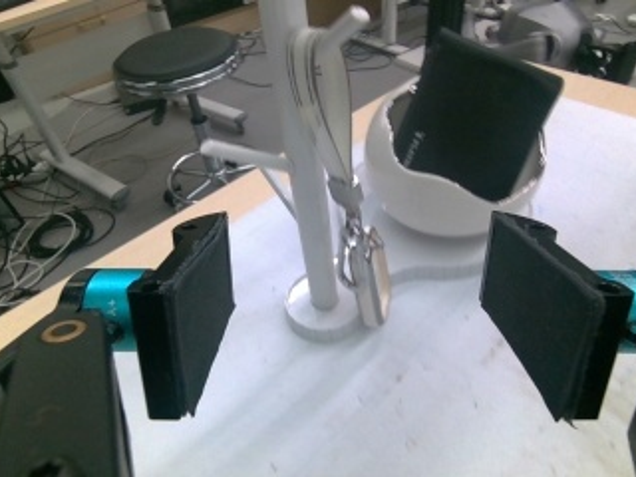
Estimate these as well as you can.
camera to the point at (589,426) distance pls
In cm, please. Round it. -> Around 25cm
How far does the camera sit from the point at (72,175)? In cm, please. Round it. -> Around 152cm
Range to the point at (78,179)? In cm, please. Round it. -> Around 151cm
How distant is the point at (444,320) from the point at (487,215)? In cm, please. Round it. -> Around 8cm
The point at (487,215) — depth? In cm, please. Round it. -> Around 29cm
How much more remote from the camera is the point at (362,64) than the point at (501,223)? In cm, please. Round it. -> Around 204cm
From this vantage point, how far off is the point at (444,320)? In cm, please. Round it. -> Around 31cm
